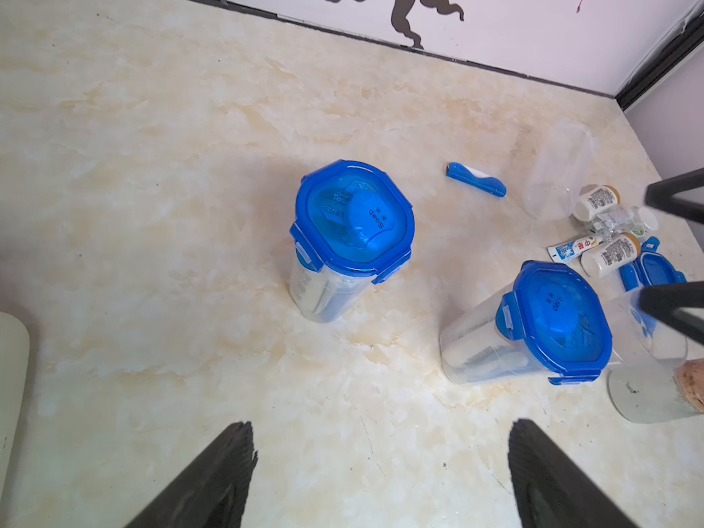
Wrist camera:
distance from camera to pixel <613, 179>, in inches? 22.4
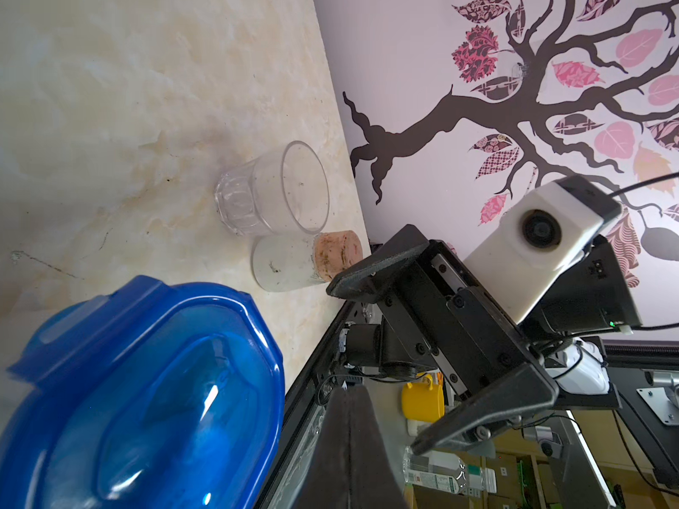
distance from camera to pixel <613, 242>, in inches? 22.6
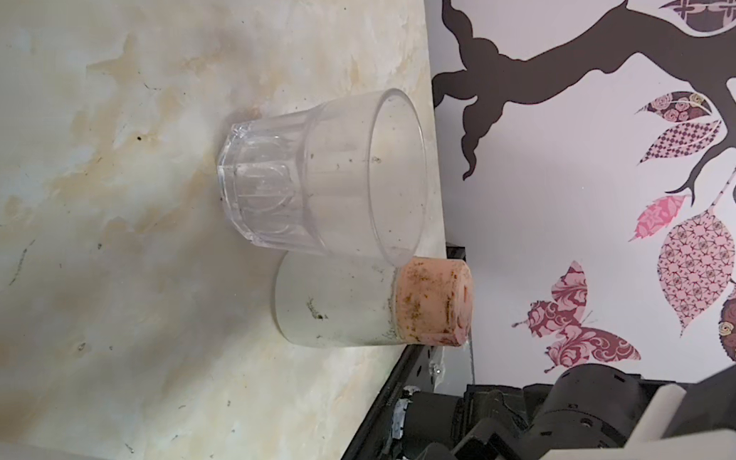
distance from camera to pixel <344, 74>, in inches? 15.4
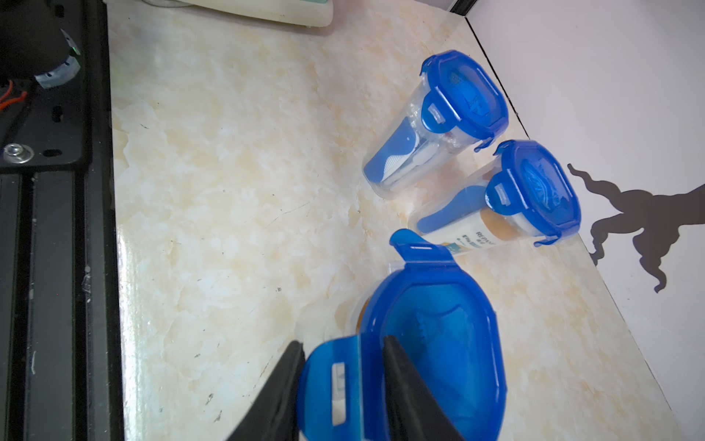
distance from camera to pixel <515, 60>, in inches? 22.5
